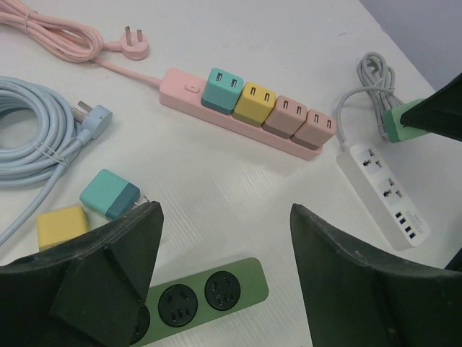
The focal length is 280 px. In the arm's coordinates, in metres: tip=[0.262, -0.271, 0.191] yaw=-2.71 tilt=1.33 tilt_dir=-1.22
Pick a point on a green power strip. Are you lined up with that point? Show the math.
Green power strip: at (247, 270)
Spot straight below the gripper: (181, 255)
Gap right in the picture ≈ 0.066 m
Gap up in the picture ≈ -0.015 m
Picture right, in the arm's axes = (cos(yaw), sin(yaw)) = (cos(-2.71), sin(-2.71)) = (-0.908, -0.418)
Picture up, in the arm's axes = (-sin(yaw), cos(yaw)) = (0.418, -0.908)
Move = gap right × picture right + gap up × picture up = 0.066 × (-0.908, -0.418) + (-0.015) × (0.418, -0.908) = (-0.066, -0.014) m
Goal = tip + move = (0.262, -0.271) + (-0.066, -0.014) = (0.196, -0.285) m
Length of the move = √((-0.066)² + (-0.014)²) = 0.067 m
Lined up (within 0.02 m)? 0.067 ≥ 0.02, so no
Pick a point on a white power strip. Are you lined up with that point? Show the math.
White power strip: at (393, 211)
Spot straight below the gripper: (181, 255)
Gap right in the picture ≈ 0.274 m
Gap up in the picture ≈ 0.069 m
Picture right, in the arm's axes = (cos(yaw), sin(yaw)) = (cos(-2.71), sin(-2.71)) = (-0.908, -0.418)
Picture up, in the arm's axes = (-sin(yaw), cos(yaw)) = (0.418, -0.908)
Move = gap right × picture right + gap up × picture up = 0.274 × (-0.908, -0.418) + 0.069 × (0.418, -0.908) = (-0.220, -0.177) m
Goal = tip + move = (0.262, -0.271) + (-0.220, -0.177) = (0.042, -0.448) m
Length of the move = √((-0.220)² + (-0.177)²) = 0.282 m
Lined up (within 0.02 m)? 0.282 ≥ 0.02, so no
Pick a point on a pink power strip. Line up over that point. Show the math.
Pink power strip: at (182, 88)
Spot straight below the gripper: (181, 255)
Gap right in the picture ≈ -0.022 m
Gap up in the picture ≈ 0.198 m
Picture right, in the arm's axes = (cos(yaw), sin(yaw)) = (cos(-2.71), sin(-2.71)) = (-0.908, -0.418)
Picture up, in the arm's axes = (-sin(yaw), cos(yaw)) = (0.418, -0.908)
Move = gap right × picture right + gap up × picture up = -0.022 × (-0.908, -0.418) + 0.198 × (0.418, -0.908) = (0.103, -0.171) m
Goal = tip + move = (0.262, -0.271) + (0.103, -0.171) = (0.365, -0.442) m
Length of the move = √(0.103² + (-0.171)²) = 0.200 m
Lined up to begin with (within 0.02 m)? 0.200 ≥ 0.02, so no
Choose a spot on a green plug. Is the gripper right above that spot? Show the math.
Green plug: at (398, 133)
Spot straight below the gripper: (181, 255)
Gap right in the picture ≈ 0.227 m
Gap up in the picture ≈ 0.137 m
Picture right, in the arm's axes = (cos(yaw), sin(yaw)) = (cos(-2.71), sin(-2.71)) = (-0.908, -0.418)
Picture up, in the arm's axes = (-sin(yaw), cos(yaw)) = (0.418, -0.908)
Move = gap right × picture right + gap up × picture up = 0.227 × (-0.908, -0.418) + 0.137 × (0.418, -0.908) = (-0.149, -0.219) m
Goal = tip + move = (0.262, -0.271) + (-0.149, -0.219) = (0.113, -0.490) m
Length of the move = √((-0.149)² + (-0.219)²) = 0.265 m
Lined up (within 0.02 m)? 0.265 ≥ 0.02, so no
